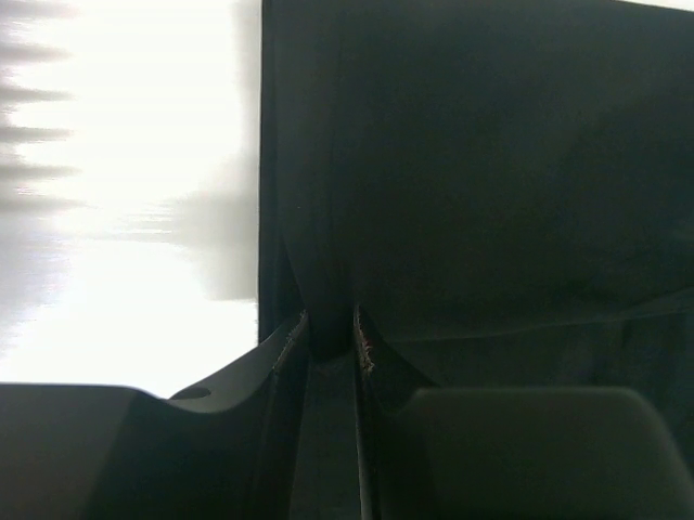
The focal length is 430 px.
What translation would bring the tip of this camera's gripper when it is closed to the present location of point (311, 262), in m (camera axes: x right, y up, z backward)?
(-0.006, 0.017, -0.002)

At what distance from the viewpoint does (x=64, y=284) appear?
13.8 cm

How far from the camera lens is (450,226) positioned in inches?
6.33

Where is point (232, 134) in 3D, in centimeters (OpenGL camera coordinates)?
(-3.6, 4.1, -13.5)

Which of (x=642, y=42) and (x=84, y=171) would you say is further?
(x=642, y=42)

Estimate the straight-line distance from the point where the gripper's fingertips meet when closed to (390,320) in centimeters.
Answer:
2.9

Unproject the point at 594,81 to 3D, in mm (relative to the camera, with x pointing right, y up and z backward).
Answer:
(91, 67, -155)

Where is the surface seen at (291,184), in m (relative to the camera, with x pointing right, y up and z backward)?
(-0.019, 0.026, -0.142)

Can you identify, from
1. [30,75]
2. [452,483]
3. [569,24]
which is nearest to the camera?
[452,483]

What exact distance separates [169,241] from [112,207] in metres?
0.020

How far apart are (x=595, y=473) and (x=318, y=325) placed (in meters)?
0.134

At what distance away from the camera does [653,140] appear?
16.9 centimetres

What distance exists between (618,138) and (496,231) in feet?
0.199

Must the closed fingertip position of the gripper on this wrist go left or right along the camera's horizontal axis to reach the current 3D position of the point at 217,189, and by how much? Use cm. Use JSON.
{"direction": "left", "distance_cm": 3.7}

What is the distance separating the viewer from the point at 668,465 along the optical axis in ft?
0.099

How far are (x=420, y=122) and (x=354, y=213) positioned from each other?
0.126 feet

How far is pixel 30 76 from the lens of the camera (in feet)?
0.383

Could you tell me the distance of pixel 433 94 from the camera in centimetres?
14.3

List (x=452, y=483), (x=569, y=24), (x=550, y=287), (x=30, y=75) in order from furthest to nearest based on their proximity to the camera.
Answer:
(x=550, y=287) > (x=569, y=24) > (x=30, y=75) > (x=452, y=483)

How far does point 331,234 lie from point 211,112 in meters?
0.055

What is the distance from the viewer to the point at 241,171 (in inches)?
5.50

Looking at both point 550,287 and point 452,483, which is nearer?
point 452,483

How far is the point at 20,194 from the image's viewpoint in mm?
126

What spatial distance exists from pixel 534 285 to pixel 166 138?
5.89 inches

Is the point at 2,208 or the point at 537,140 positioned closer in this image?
the point at 2,208

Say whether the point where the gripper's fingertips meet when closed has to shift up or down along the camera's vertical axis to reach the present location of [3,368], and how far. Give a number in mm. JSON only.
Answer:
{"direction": "down", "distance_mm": 19}

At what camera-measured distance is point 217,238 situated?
0.146m
